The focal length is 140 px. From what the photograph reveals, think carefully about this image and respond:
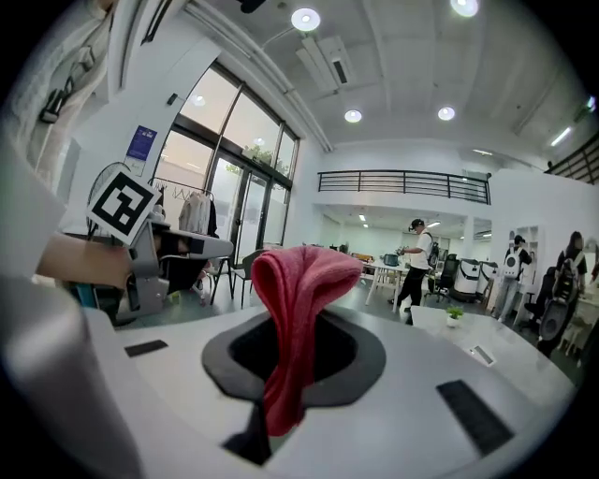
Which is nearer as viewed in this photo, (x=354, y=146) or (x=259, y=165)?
(x=259, y=165)

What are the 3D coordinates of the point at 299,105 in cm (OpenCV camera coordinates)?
(2.1, -353.2, 310.3)

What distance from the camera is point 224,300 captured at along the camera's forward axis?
1807 millimetres

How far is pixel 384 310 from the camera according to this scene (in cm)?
203.8

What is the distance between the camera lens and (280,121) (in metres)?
3.441

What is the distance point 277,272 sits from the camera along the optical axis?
0.282 ft

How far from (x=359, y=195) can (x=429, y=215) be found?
7.383 ft

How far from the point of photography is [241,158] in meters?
2.785

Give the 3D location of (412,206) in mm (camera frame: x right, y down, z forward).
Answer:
(3224, -772, 3339)

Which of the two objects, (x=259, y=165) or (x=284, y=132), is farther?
(x=284, y=132)

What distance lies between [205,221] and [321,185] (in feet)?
13.296

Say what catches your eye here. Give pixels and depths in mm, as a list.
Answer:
- cloth [297,319]: 75 mm

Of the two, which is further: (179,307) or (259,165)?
(259,165)

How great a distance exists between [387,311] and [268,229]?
3218 millimetres

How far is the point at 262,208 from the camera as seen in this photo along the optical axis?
11.500 feet

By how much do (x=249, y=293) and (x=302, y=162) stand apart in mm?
3901

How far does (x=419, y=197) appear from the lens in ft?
10.608

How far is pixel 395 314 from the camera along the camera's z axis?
1851 millimetres
